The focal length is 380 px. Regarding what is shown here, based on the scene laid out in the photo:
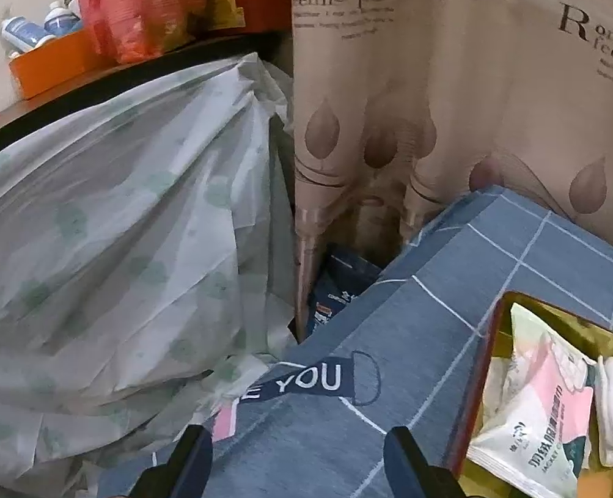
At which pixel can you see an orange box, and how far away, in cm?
(50, 63), 55.4 cm

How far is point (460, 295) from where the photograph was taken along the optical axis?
0.315 meters

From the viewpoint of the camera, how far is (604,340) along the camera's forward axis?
22.7cm

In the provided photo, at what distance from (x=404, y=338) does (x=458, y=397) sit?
6.2 centimetres

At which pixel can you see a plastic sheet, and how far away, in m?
[59, 277], 0.462 m

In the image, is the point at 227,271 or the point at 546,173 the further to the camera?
the point at 227,271

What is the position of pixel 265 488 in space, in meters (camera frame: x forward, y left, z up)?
(0.188, 0.024, -0.140)

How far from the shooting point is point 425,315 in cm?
29.3

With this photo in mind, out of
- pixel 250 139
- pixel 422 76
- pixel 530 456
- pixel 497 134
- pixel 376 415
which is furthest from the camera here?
pixel 250 139

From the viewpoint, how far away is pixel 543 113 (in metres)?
0.409

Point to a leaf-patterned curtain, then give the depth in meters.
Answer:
(517, 112), 0.438 meters

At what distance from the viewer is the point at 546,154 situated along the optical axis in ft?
1.415

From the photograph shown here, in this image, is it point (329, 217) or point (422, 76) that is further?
point (329, 217)

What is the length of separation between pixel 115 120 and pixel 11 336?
1.167ft

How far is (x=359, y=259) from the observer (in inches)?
28.15

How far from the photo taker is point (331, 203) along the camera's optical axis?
623mm

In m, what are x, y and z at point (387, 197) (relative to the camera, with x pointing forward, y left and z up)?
(0.683, -0.148, 0.098)

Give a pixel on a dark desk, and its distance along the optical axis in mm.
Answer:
(16, 115), 401 mm

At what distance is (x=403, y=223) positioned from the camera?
0.608m

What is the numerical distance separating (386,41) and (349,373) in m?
0.480

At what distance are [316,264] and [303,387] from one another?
0.471m
